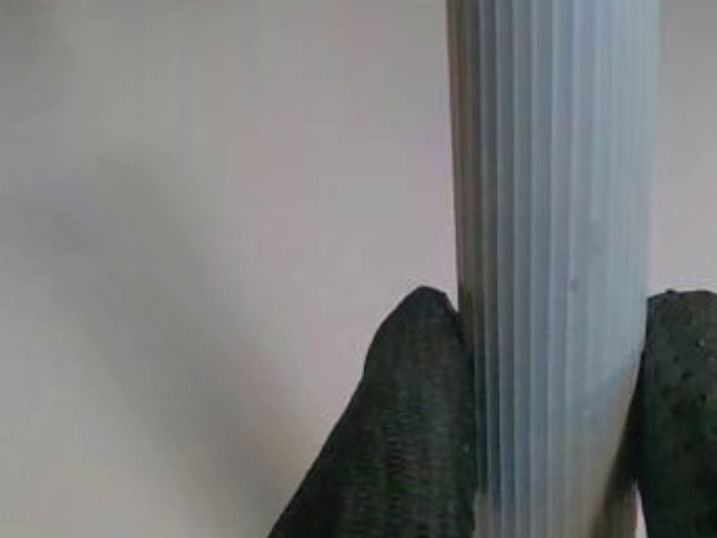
Would you say the surface at (x=502, y=74) sits under 5.6 centimetres away from the camera? (yes/no)
no
Compute the depth difference, the surface at (x=3, y=394) minus the surface at (x=511, y=317). Roughly is fine. Don't use digits.
nineteen centimetres
The surface at (x=515, y=30) closer than the surface at (x=220, y=419)? (yes/no)
yes
Give me the range from the camera to the surface at (x=164, y=522). Roughly is fine. Don't use digits.
twenty-three centimetres
